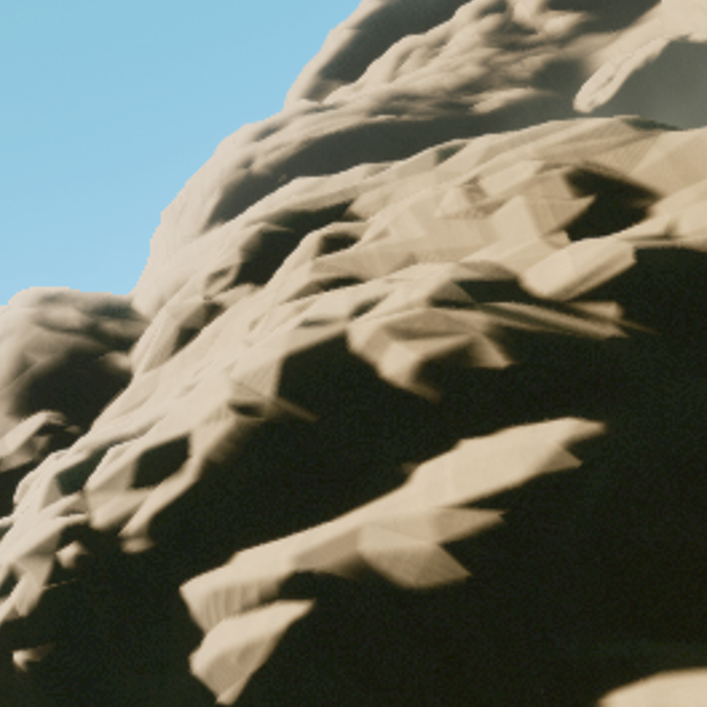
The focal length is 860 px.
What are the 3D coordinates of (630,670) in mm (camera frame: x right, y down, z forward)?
(2685, 3029, 8402)

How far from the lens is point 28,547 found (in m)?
13.2

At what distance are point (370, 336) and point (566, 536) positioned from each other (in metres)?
3.93

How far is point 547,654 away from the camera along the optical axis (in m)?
8.98

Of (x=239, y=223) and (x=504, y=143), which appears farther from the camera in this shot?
(x=239, y=223)

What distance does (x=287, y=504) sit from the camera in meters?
11.6

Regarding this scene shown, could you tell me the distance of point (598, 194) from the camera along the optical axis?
1483cm

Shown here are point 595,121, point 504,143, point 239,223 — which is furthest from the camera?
point 239,223

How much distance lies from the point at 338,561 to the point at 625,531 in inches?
127

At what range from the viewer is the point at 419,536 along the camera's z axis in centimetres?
979

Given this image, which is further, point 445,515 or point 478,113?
point 478,113

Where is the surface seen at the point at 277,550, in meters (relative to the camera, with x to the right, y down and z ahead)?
(-0.91, 2.35, 10.61)

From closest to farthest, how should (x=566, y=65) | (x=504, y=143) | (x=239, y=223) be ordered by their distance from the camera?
(x=504, y=143), (x=239, y=223), (x=566, y=65)

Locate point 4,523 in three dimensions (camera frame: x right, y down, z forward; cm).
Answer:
(-590, 283, 1496)

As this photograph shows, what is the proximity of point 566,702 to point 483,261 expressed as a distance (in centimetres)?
781

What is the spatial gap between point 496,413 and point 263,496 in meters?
3.37

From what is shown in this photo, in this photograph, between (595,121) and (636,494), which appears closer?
(636,494)

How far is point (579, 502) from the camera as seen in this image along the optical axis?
9.64 m

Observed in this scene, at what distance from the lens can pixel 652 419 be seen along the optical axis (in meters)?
9.94

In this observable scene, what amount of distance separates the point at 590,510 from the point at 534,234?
617 centimetres

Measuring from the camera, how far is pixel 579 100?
205 feet

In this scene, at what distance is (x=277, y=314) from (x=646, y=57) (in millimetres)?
52175

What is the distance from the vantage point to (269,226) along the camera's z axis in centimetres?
2024
